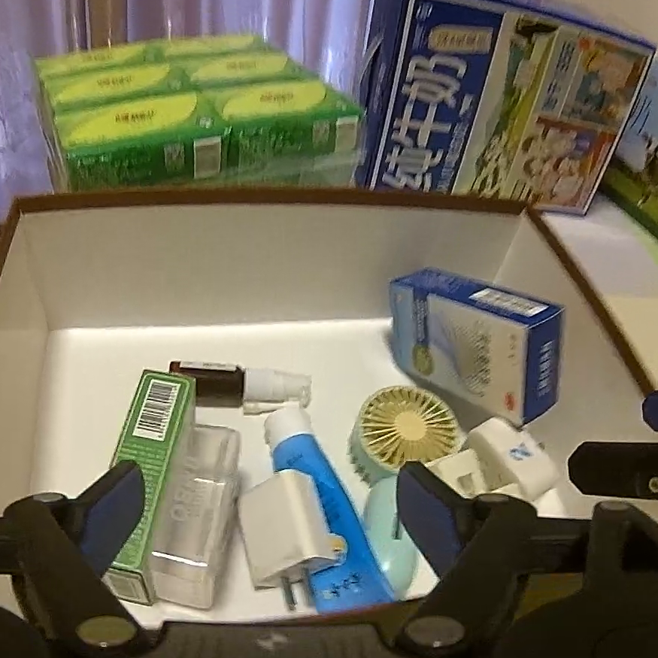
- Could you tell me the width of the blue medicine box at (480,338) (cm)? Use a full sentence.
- The span of the blue medicine box at (480,338) from edge to edge is 7.4 cm.
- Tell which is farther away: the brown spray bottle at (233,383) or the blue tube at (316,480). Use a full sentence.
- From the camera's viewpoint, the farther of the brown spray bottle at (233,383) and the blue tube at (316,480) is the brown spray bottle.
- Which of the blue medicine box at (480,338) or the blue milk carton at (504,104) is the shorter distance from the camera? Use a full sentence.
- Checking the blue medicine box at (480,338) against the blue milk carton at (504,104), the one with less depth is the blue medicine box.
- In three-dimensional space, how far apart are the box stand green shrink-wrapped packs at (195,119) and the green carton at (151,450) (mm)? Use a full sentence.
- distance from the box stand green shrink-wrapped packs at (195,119) to the green carton at (151,450) is roughly 283 mm
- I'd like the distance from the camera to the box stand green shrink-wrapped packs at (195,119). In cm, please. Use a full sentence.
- From the lens, the box stand green shrink-wrapped packs at (195,119) is about 43.4 cm away.
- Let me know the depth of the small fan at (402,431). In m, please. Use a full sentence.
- The small fan at (402,431) sits 0.323 m from the camera.
